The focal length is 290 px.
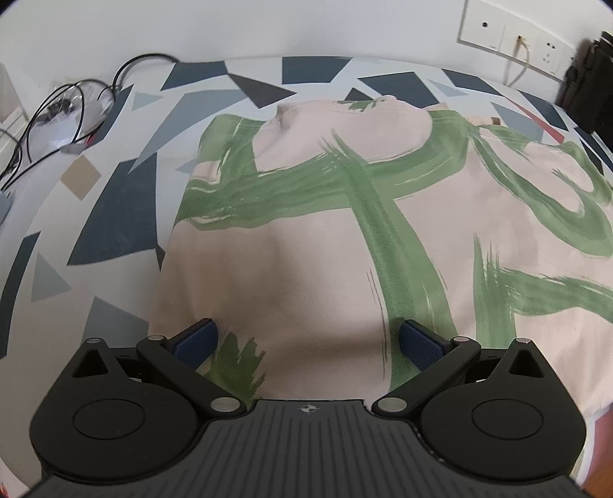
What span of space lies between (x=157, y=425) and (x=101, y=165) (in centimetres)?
32.2

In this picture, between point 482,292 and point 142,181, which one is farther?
point 142,181

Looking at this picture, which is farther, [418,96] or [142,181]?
[418,96]

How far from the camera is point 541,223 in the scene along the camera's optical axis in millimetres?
179

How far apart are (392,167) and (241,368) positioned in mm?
168

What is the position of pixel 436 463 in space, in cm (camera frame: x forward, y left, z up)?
(3.9, -2.5, -4.0)

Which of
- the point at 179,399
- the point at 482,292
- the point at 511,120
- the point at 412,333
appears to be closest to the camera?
the point at 179,399

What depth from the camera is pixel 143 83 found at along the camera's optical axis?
1.132 ft

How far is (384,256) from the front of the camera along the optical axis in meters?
0.163

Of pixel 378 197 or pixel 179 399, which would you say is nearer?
pixel 179 399

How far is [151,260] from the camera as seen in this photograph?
0.190 metres

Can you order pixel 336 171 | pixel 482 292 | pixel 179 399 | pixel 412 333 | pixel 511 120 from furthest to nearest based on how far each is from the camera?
pixel 511 120
pixel 336 171
pixel 482 292
pixel 412 333
pixel 179 399

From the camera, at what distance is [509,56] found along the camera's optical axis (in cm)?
31.4

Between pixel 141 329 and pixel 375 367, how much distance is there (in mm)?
151

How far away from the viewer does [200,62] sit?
37.1 cm

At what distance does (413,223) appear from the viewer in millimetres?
175

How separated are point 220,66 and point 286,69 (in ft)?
0.370

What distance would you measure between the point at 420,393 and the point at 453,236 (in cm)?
13.5

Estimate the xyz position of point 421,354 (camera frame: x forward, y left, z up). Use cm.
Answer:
(11.0, -4.9, -4.3)

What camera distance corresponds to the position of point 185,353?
0.101 metres

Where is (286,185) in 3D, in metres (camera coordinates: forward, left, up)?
(0.189, 0.015, 0.046)

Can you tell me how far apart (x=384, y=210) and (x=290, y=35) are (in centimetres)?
35.5

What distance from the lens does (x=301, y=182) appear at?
0.623 feet
